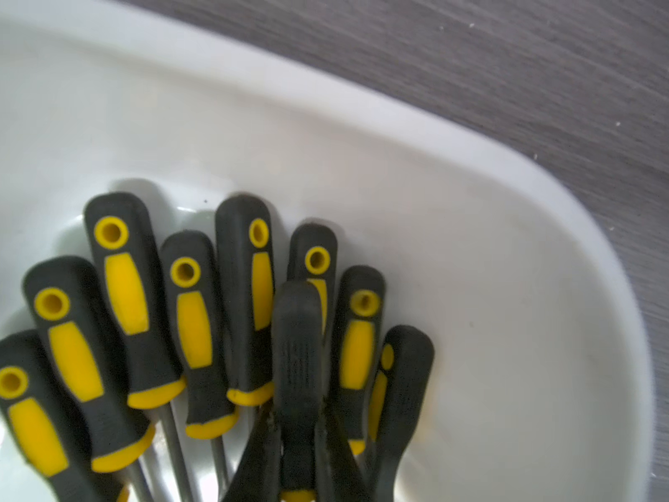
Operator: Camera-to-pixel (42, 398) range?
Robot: approximately 7.5 centimeters
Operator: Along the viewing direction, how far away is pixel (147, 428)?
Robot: approximately 8.9 centimeters
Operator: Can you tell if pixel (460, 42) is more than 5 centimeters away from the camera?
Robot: yes
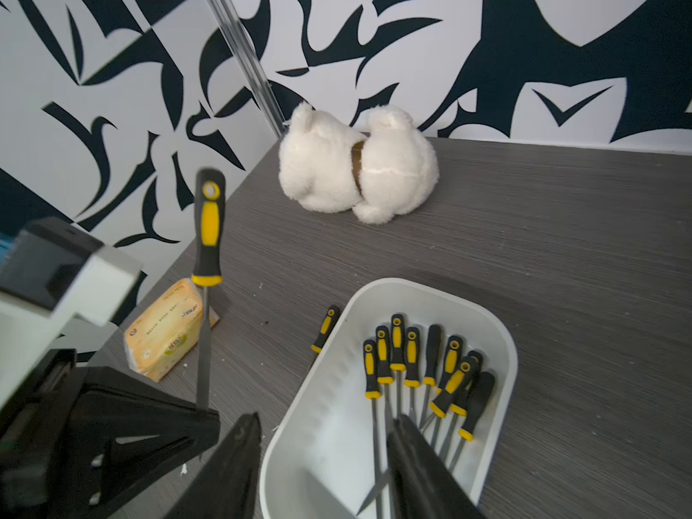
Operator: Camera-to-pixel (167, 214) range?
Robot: approximately 61.3 centimeters
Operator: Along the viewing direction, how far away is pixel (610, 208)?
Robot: approximately 37.1 centimeters
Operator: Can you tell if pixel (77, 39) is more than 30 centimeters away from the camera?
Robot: yes
